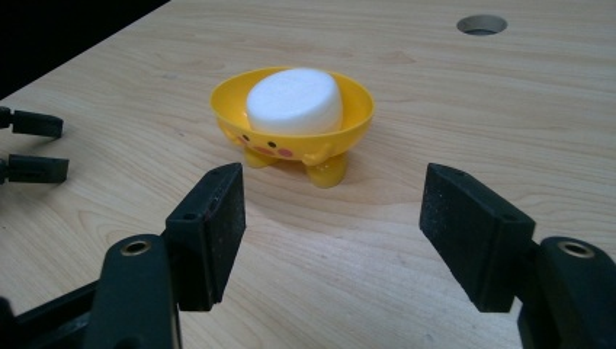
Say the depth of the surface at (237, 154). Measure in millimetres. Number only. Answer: 275
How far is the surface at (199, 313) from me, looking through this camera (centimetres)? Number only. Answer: 18.7
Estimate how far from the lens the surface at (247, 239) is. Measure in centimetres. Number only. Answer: 21.6
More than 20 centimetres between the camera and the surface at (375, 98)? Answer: yes
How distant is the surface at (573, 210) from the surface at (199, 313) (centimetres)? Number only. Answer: 23.2
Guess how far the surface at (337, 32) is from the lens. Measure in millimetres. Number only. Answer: 394
